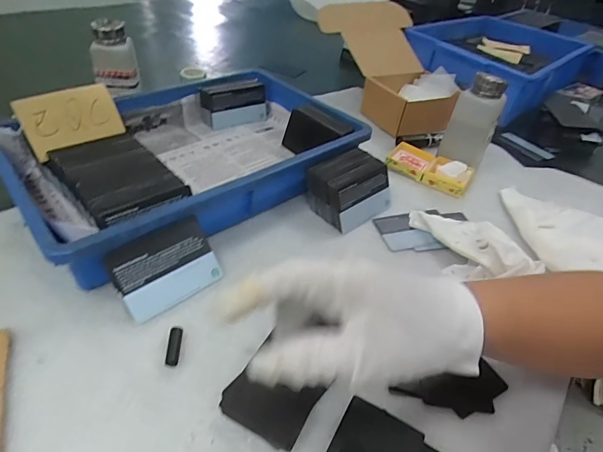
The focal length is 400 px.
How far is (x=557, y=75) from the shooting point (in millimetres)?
806

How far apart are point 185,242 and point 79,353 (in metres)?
0.118

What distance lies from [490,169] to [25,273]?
572mm

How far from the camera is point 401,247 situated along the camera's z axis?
0.428 meters

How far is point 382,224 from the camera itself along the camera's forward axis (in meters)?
0.457

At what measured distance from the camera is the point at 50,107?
402mm

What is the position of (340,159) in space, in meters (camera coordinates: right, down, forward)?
(0.044, -0.076, 0.454)

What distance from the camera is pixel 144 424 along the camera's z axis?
0.270m

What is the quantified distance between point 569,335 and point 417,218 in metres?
0.202

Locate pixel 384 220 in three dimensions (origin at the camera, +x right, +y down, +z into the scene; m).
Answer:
(0.096, -0.007, 0.462)

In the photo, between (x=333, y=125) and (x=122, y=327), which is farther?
(x=333, y=125)

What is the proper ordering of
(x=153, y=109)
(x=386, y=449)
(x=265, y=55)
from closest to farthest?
(x=386, y=449)
(x=153, y=109)
(x=265, y=55)

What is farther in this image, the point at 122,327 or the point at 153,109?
the point at 153,109

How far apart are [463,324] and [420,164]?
1.212 ft

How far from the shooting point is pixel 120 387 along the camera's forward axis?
287mm

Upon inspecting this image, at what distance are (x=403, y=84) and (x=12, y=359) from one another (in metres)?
0.664

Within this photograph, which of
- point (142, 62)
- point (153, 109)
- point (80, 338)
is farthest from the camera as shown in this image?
point (142, 62)

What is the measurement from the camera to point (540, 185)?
55.4 centimetres

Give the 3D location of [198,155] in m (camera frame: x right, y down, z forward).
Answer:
(-0.132, -0.091, 0.513)

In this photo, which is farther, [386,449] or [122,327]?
[122,327]

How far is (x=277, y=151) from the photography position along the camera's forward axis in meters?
0.530

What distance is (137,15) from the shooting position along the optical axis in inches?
50.58

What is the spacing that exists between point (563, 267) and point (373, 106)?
0.377 m
